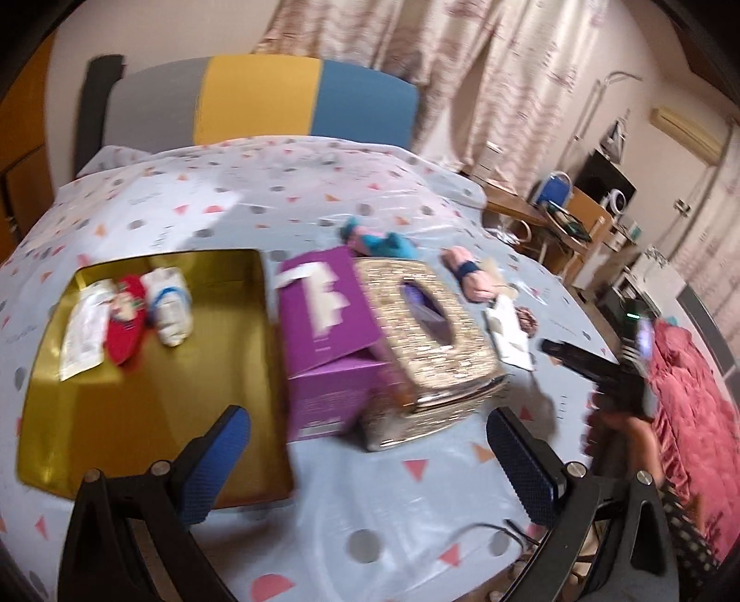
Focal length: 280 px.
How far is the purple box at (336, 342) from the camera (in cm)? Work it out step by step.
Physical size ~ 5.8 cm
Endpoints: (283, 346), (379, 339)
Size in the image = sqrt((379 - 283)**2 + (346 - 339)**2) = 96 px
Depth = focal length * physical size / size in the image = 280 * 5.8 / 96 = 16.9 cm
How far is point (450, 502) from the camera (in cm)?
23.0
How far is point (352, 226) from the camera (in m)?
0.463
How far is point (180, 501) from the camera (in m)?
0.054
